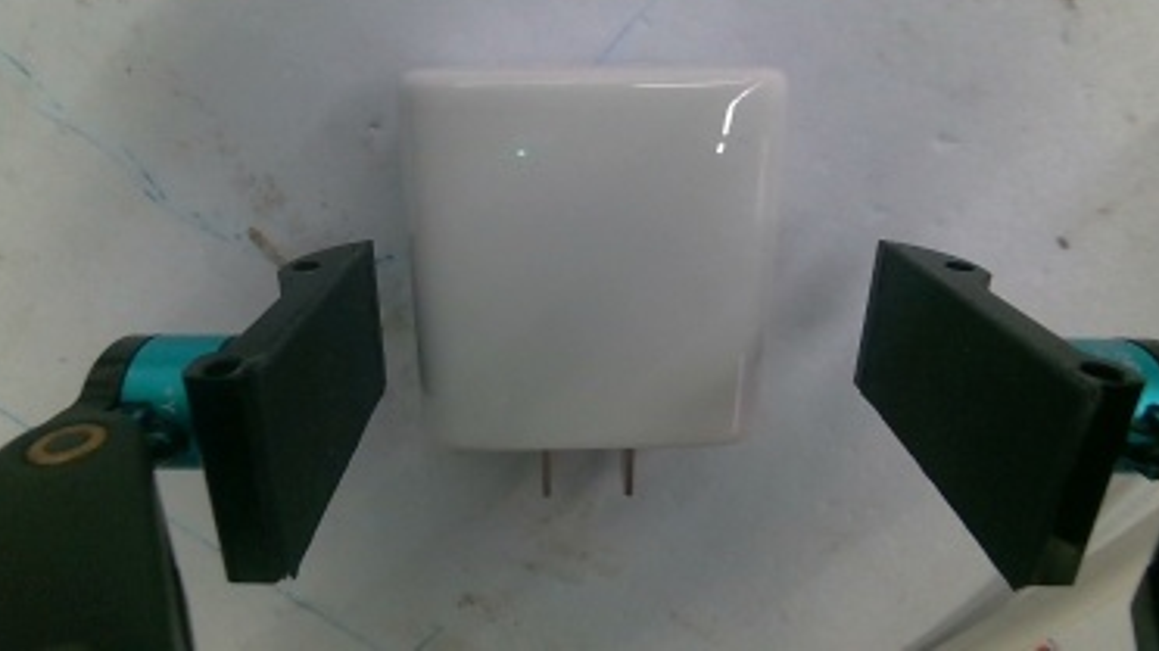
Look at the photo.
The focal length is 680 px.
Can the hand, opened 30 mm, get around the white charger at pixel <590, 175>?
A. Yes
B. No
B. No
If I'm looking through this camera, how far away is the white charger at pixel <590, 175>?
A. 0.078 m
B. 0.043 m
A. 0.078 m
